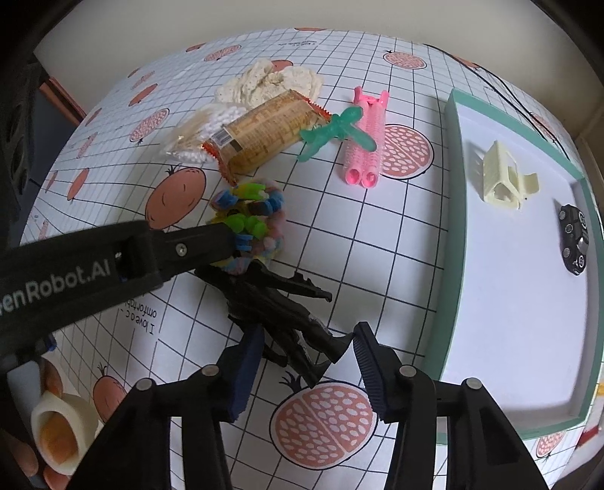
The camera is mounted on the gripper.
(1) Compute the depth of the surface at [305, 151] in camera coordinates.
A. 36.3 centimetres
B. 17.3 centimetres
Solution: B
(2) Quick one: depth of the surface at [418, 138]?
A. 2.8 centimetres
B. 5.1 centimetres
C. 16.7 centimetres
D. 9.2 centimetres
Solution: C
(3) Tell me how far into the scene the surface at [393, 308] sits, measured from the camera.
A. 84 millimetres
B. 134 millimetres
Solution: B
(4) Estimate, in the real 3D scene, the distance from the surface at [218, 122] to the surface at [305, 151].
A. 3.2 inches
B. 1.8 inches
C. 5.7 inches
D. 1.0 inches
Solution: A
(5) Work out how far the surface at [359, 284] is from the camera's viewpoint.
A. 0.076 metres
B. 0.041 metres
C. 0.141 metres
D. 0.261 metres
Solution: C
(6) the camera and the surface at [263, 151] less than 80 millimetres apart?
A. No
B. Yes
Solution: A
